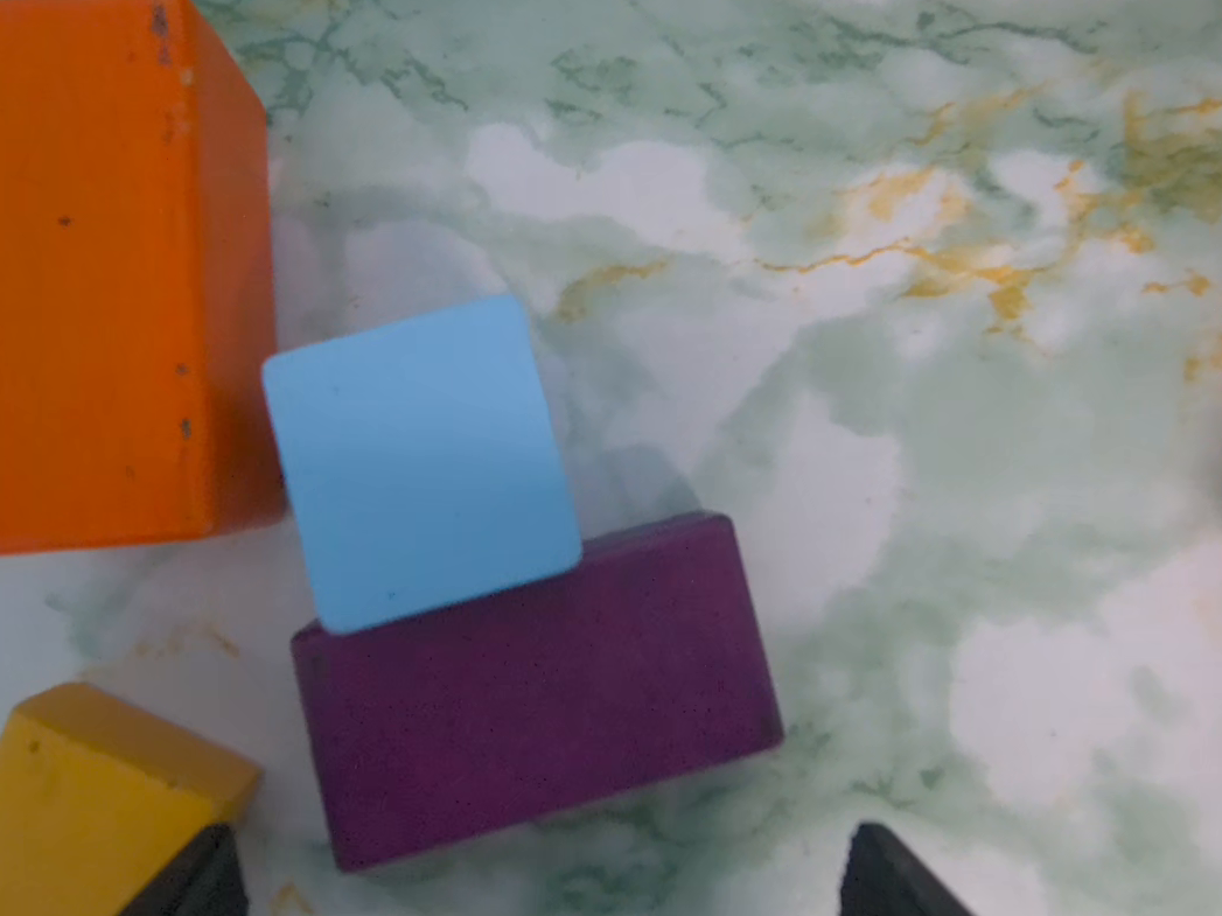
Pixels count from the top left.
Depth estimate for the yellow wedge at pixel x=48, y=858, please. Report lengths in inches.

roughly 3.8 inches

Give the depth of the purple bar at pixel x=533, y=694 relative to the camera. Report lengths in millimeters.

roughly 102 millimeters

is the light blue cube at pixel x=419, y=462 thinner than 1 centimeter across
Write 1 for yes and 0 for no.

0

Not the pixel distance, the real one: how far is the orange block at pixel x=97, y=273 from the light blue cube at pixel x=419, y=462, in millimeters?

roughly 41 millimeters

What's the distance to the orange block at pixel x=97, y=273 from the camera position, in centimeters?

roughly 8.7 centimeters

